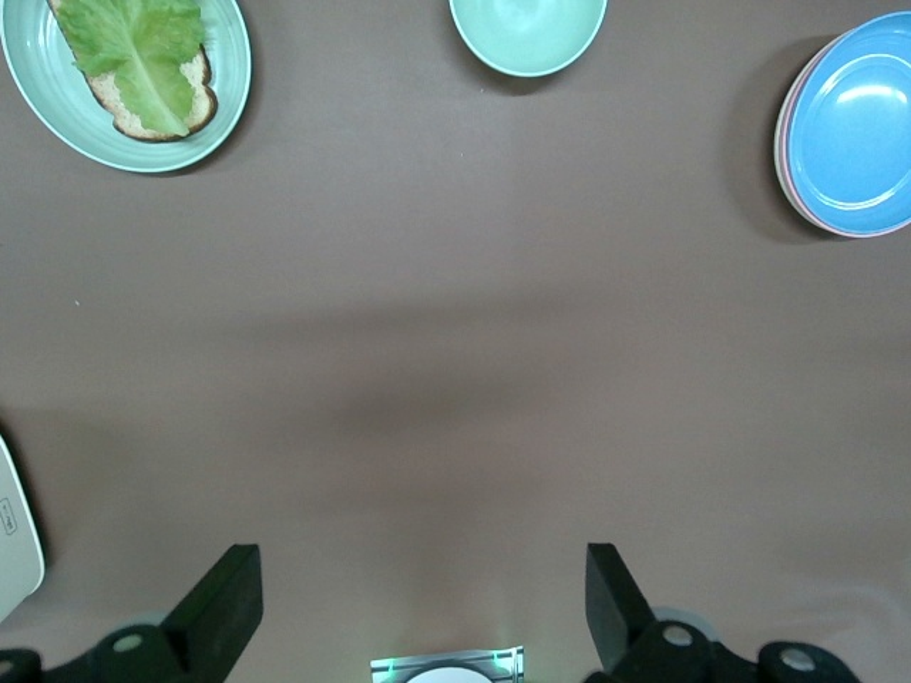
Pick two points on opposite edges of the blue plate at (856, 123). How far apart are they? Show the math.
Real size ≈ 18.4 cm
Edges: (841, 36), (841, 235)
Size in the image = 235 - 36 = 199 px
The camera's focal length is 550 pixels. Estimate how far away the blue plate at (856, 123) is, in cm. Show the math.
Depth = focal length × real size / size in the image = 550 × 18.4 / 199 = 50.9 cm
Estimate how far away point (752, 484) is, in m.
0.659
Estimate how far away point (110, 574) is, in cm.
62.1
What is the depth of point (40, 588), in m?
0.619
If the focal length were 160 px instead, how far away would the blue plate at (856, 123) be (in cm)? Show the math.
Depth = focal length × real size / size in the image = 160 × 18.4 / 199 = 14.8 cm
